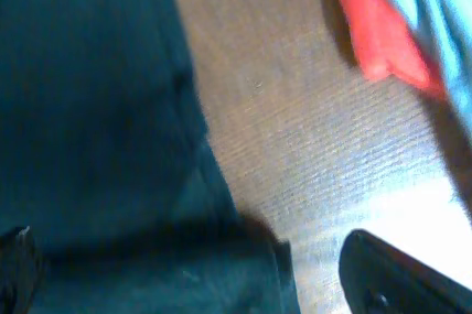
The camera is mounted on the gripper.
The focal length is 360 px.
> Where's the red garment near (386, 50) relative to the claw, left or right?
Right
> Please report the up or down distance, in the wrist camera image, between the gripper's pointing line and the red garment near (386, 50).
Up 35 millimeters
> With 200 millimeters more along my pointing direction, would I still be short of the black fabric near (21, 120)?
No
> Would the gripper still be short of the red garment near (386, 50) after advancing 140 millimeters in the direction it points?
No
